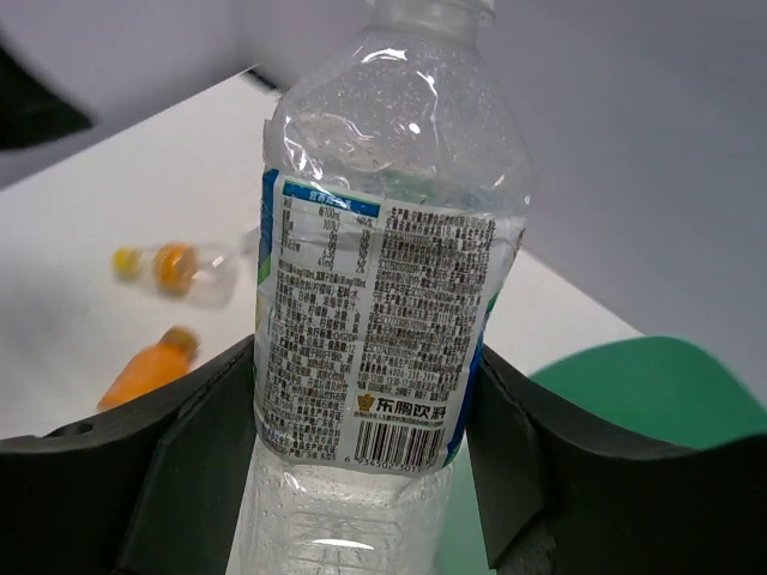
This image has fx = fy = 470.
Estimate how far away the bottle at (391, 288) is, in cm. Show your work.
Actual size ≈ 5.5 cm
Edges: (259, 281), (495, 294)
Apparent size = √((495 − 259)² + (294 − 281)²) = 236 px
Depth = focal length × actual size ÷ apparent size = 470 × 5.5 ÷ 236 = 11.0 cm
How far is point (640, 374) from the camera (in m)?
0.36
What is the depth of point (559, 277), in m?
0.68
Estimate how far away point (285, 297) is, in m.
0.11
